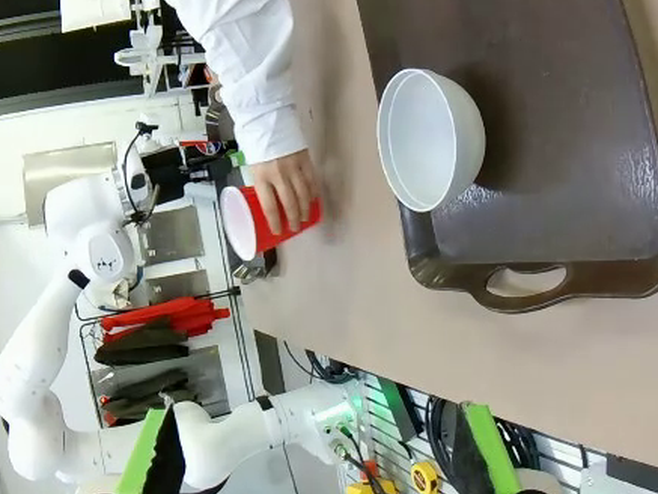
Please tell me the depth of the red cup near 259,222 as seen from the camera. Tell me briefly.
I'd estimate 0.68 m.
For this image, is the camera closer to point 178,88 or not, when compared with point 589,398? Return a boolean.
False
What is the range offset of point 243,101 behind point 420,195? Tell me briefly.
by 0.17 m
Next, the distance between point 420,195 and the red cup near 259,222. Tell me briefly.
Estimated: 0.28 m.
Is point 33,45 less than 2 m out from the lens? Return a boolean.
False
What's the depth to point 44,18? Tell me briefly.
Looks like 4.13 m.
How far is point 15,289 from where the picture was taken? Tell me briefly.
Roughly 4.05 m.
